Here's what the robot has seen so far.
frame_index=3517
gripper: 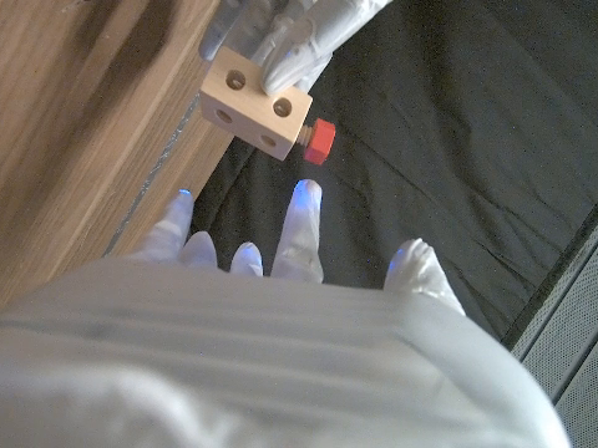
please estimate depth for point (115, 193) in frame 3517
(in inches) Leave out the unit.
11.7
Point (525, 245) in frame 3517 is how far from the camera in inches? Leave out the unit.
28.6
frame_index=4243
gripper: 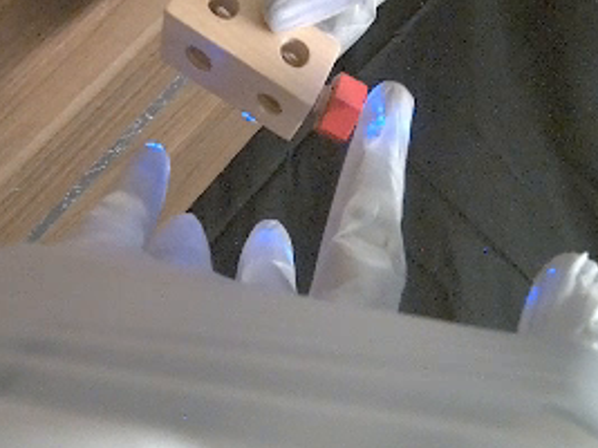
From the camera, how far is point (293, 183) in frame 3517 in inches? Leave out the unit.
25.3
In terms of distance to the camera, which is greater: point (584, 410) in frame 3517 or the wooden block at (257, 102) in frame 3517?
point (584, 410) in frame 3517
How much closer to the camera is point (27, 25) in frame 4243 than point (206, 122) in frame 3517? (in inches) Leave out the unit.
7.0
